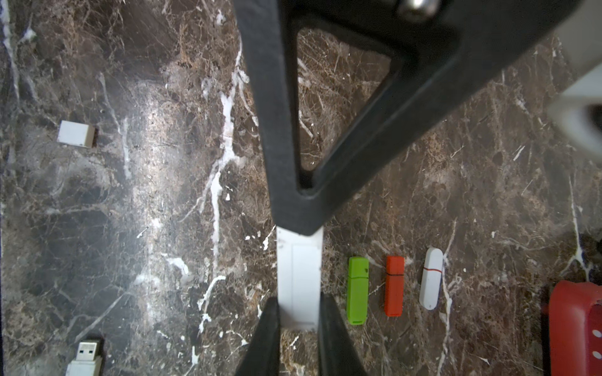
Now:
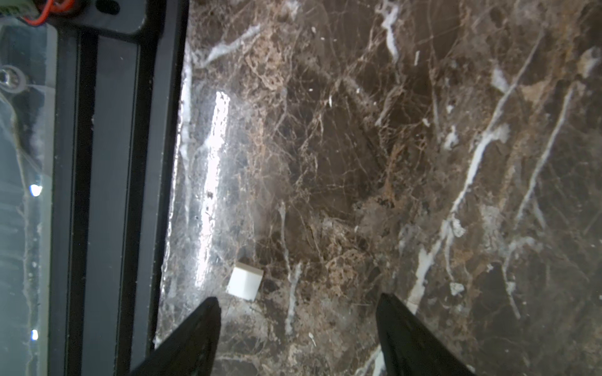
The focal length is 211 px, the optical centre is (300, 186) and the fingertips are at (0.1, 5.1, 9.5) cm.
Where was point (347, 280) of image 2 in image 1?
[169, 126]
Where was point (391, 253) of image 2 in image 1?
[199, 100]
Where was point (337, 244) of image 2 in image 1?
[154, 99]
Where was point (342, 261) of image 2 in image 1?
[161, 112]
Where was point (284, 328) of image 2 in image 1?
[123, 173]
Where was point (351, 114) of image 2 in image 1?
[142, 7]
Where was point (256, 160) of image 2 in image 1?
[72, 44]
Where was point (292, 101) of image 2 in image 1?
[93, 2]
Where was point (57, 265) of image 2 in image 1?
out of view
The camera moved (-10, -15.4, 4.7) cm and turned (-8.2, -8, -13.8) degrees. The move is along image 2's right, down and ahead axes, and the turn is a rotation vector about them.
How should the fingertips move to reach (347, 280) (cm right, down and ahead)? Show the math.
In image 1: (169, 126)
Lens distortion: small
With the camera's turn undone = (169, 126) rotated by (8.2, 8, 13.8) degrees = (221, 71)
Parallax in y = 71 - 280 = -209 px
Pixels from centre = 71 - 186 = -115 px
Depth = (focal length * move down - pixels from centre * move ahead) / parallax = (211 * (-15.4) - (-115) * 4.7) / (-209) = (-3249.4 - (-540.5)) / (-209) = -2708.9 / (-209) = 13.0 cm
Right of the camera: about 2.9 cm
Down from the camera: about 5.4 cm
Offset = (right, down, depth) - fingertips = (2.9, 5.4, 13.0) - (0.1, 5.1, 9.5) = (2.8, 0.3, 3.5) cm
Would the fingertips close on that exact spot? no
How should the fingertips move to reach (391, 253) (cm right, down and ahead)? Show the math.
In image 1: (199, 100)
Lens distortion: small
With the camera's turn undone = (199, 100) rotated by (8.2, 8, 13.8) degrees = (254, 49)
Parallax in y = 49 - 253 = -204 px
Pixels from centre = 49 - 186 = -137 px
Depth = (focal length * move down - pixels from centre * move ahead) / parallax = (211 * (-15.4) - (-137) * 4.7) / (-204) = (-3249.4 - (-643.9)) / (-204) = -2605.5 / (-204) = 12.8 cm
Right of the camera: about 5.5 cm
Down from the camera: about 3.8 cm
Offset = (right, down, depth) - fingertips = (5.5, 3.8, 12.8) - (0.1, 5.1, 9.5) = (5.4, -1.3, 3.3) cm
Would the fingertips close on that exact spot? no
